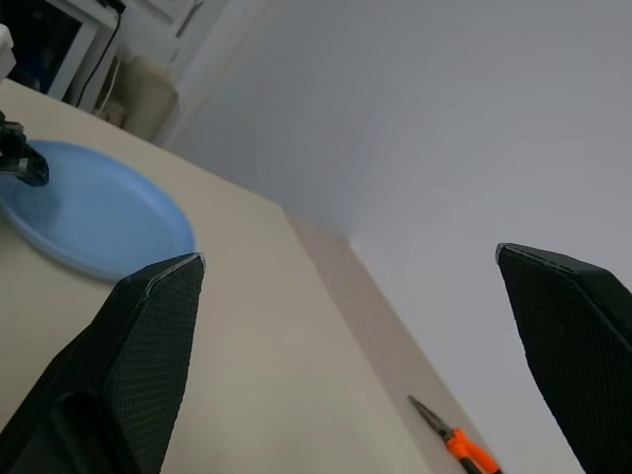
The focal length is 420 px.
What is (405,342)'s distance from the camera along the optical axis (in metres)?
0.676

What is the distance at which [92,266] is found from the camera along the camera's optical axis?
12.87 inches

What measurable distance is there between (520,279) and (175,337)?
0.239ft

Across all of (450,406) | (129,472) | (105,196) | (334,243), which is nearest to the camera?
(129,472)

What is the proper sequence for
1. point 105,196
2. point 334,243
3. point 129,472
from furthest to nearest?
point 334,243, point 105,196, point 129,472

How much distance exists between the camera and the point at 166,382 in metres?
0.075

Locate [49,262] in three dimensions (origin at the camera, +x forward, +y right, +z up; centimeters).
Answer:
(31.2, -20.3, -1.9)

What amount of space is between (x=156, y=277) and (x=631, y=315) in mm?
78

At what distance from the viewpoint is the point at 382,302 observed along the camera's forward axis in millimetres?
744

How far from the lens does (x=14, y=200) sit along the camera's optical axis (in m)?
0.320

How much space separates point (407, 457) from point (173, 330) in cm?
43.9

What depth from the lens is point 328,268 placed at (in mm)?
723

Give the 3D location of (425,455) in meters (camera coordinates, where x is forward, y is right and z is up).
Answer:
(0.466, 0.123, -0.246)

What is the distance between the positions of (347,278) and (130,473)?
681mm

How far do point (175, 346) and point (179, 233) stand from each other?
398mm

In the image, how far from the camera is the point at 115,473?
63mm

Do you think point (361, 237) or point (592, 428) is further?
point (361, 237)

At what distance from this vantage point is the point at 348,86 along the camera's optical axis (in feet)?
3.131

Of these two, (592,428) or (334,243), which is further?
(334,243)

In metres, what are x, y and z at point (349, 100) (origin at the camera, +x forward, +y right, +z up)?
(0.941, 0.075, 0.306)

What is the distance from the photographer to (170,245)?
17.07 inches

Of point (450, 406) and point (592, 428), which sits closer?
point (592, 428)
